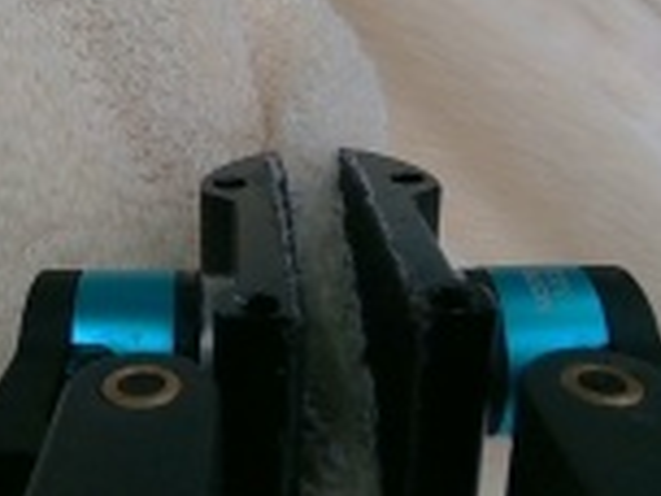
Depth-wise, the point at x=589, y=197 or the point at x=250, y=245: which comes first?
the point at x=250, y=245
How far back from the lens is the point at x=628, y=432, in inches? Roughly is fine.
~3 inches
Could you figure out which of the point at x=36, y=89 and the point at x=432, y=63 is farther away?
the point at x=432, y=63
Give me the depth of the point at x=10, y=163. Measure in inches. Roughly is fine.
~5 inches
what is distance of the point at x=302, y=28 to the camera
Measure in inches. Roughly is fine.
~6 inches
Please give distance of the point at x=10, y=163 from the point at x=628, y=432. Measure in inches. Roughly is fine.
~4 inches
